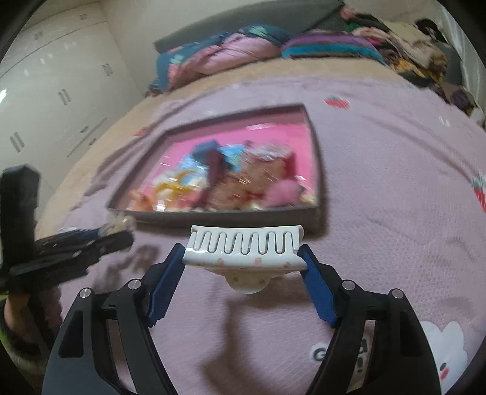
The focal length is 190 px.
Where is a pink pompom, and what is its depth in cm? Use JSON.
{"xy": [282, 192], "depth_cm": 16.9}
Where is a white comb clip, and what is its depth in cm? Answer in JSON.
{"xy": [248, 257], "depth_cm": 10.1}
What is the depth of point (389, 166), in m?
0.181
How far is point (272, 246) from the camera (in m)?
0.102
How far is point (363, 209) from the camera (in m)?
0.161
